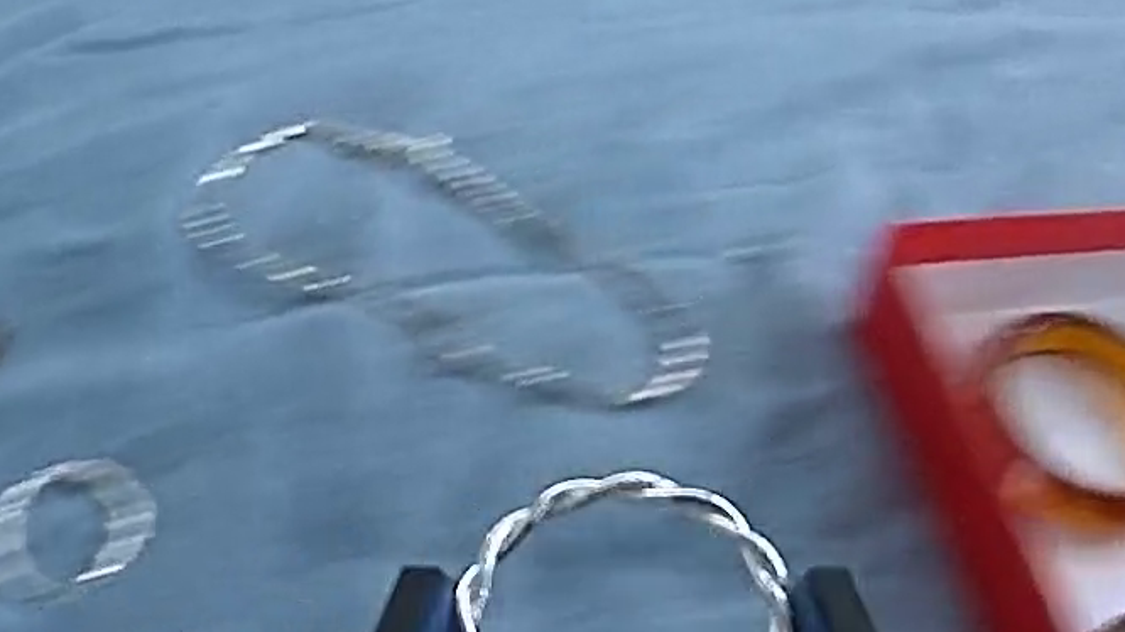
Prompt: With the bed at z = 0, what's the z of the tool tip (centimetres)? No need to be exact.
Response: 9 cm

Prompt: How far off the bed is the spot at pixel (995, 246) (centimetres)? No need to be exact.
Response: 3 cm

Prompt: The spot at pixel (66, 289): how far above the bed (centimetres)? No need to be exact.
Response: 0 cm

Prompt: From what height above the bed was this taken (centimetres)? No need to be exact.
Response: 21 cm

